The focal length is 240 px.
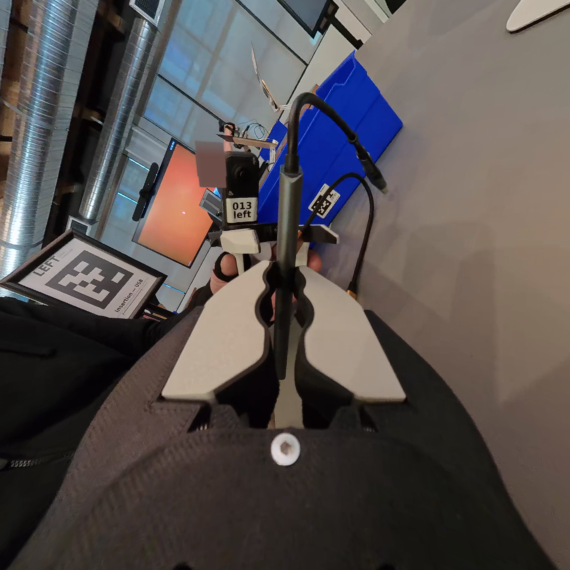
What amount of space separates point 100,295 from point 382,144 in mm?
812

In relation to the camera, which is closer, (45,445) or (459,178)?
(459,178)

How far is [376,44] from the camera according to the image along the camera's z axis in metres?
0.688

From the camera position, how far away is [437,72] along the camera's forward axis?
0.968 ft

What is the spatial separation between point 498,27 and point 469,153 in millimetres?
164

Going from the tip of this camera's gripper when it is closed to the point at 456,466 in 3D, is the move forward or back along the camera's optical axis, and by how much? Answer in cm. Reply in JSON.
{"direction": "back", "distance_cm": 9.3}

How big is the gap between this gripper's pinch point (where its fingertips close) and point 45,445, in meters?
0.313

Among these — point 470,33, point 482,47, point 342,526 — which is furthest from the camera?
point 470,33

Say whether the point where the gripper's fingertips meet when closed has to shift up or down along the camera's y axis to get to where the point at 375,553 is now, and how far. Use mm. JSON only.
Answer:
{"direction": "down", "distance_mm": 52}

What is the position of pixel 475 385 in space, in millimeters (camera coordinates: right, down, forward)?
(94, 50, 118)

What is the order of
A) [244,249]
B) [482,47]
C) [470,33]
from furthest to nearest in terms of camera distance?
[470,33]
[482,47]
[244,249]

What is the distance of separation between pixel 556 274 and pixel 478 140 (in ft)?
0.446

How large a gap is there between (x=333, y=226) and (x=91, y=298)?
0.727m

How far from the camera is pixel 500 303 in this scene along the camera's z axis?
125mm

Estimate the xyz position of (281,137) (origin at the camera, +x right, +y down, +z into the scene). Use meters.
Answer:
(-0.026, -1.137, 1.844)

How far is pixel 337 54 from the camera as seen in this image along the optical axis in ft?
13.279

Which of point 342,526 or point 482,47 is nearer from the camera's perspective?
point 342,526

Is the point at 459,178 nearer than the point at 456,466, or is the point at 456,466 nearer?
the point at 456,466

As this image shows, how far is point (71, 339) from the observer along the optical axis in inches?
13.43

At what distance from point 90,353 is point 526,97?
20.72 inches

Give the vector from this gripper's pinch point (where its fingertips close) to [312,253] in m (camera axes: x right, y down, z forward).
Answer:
(0.027, -0.023, 0.102)

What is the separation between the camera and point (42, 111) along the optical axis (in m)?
2.397

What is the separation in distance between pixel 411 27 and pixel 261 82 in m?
1.882

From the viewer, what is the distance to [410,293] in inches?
6.98

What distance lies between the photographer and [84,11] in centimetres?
222.6

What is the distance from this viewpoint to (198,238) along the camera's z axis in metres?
3.882

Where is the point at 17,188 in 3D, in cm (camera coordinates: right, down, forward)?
(-296.2, -107.2, 265.3)
